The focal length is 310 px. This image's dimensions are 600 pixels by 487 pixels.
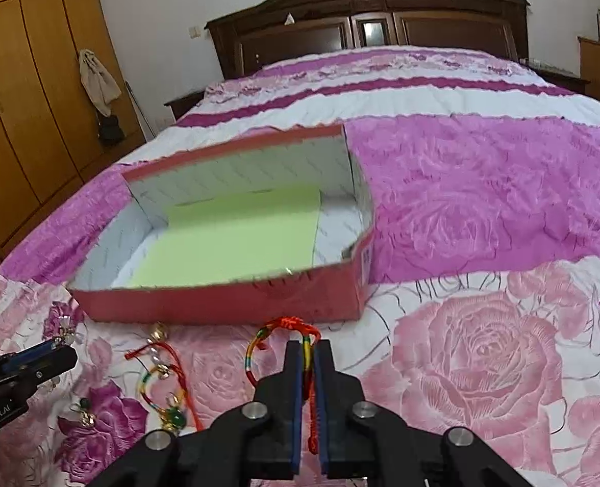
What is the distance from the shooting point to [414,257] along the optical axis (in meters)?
0.236

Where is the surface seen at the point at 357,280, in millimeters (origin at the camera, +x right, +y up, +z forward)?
(36, -23, 193)

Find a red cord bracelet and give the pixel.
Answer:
(286, 332)

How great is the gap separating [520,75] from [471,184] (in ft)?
3.694

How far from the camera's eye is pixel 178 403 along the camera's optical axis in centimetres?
17.6

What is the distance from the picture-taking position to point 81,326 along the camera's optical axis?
0.835 feet

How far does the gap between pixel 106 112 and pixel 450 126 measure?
2274 mm

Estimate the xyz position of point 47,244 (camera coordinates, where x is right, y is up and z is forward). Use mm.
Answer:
(-463, 10, 438)

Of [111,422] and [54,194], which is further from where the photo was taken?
[54,194]

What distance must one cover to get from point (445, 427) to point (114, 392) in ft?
0.751

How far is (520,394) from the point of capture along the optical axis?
127 millimetres

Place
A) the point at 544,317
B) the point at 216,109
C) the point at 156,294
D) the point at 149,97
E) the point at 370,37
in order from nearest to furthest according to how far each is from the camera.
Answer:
the point at 544,317 → the point at 156,294 → the point at 216,109 → the point at 370,37 → the point at 149,97

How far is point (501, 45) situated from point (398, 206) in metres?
1.883

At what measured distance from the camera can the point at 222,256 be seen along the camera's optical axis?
0.969ft

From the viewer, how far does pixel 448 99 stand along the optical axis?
1.970 feet

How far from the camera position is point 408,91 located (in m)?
0.698

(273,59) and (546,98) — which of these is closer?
(546,98)

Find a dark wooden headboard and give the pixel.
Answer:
(368, 26)

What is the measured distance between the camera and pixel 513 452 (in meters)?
0.104
